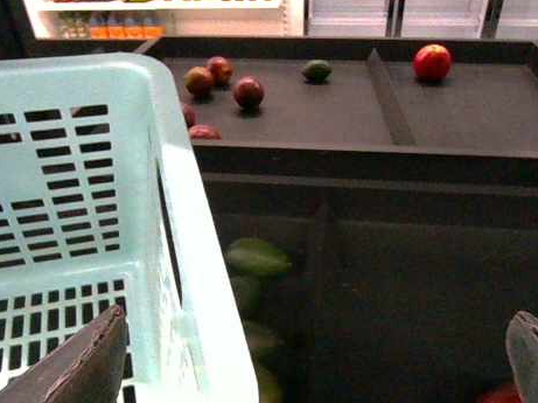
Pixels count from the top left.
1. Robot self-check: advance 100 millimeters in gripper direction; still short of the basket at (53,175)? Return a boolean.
True
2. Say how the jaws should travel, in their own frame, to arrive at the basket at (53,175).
178 millimeters left, then 75 millimeters down, then 242 millimeters forward
